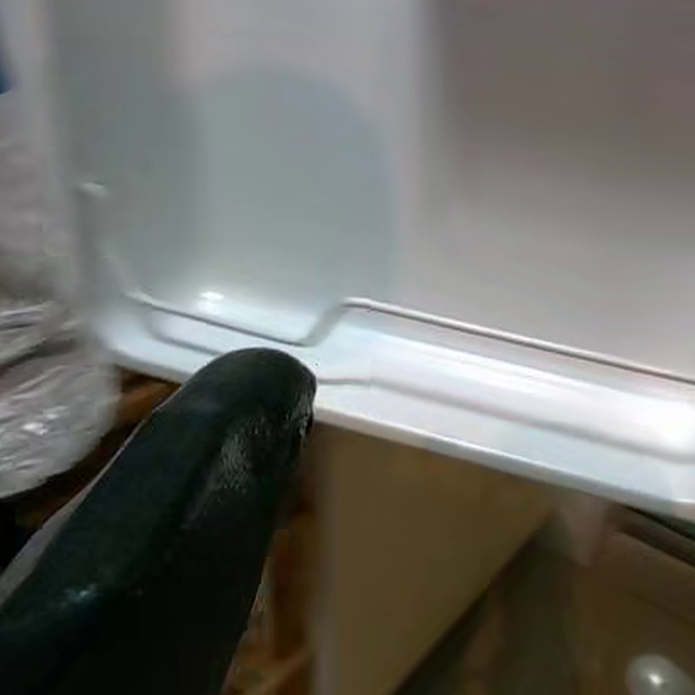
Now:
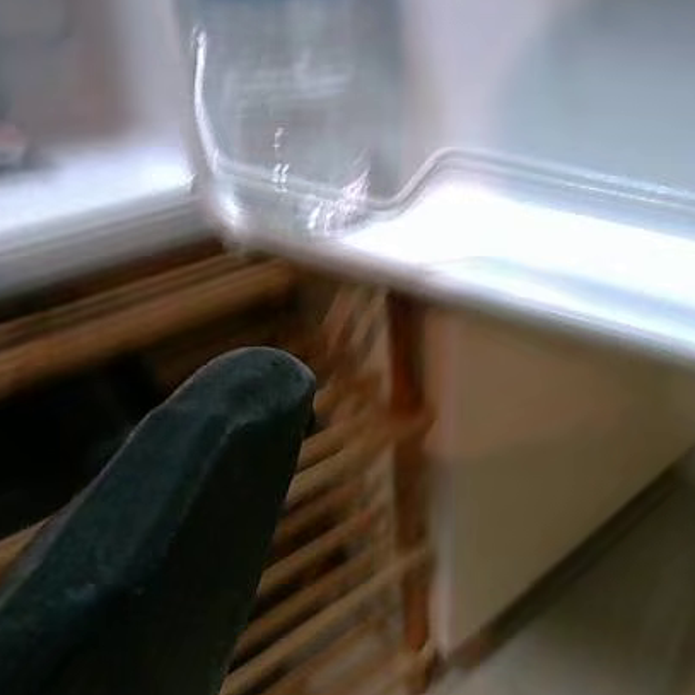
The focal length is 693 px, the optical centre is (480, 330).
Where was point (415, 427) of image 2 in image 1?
[292, 532]
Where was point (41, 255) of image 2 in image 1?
out of view
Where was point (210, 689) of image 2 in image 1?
on the gripper
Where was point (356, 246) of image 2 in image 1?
hidden
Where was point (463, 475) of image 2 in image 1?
[340, 573]
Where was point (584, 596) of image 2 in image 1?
[458, 676]
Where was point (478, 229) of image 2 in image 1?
[368, 368]
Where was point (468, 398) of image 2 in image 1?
[344, 499]
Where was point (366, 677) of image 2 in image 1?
out of view
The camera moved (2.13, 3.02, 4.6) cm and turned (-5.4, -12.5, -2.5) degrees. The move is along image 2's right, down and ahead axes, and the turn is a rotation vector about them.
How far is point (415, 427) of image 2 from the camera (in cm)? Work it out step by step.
Match in image 1: (292, 532)
Lens distortion: small
With the camera's turn undone = (292, 532) rotated by (5.4, 12.5, 2.5) degrees = (443, 452)
Parallax in x = 443 - 415 = 28 px
Pixels from centre = 443 - 480 = -37 px
Depth = (focal length * move right - pixels from centre * move ahead) / parallax = (693 * 2.13 - (-37) * 4.6) / 28 = (1476.09 - (-170.2)) / 28 = 1646.29 / 28 = 58.8 cm
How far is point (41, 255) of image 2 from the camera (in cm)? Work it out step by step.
Match in image 1: out of view, so can't triangulate
Depth ~ 38.9 cm
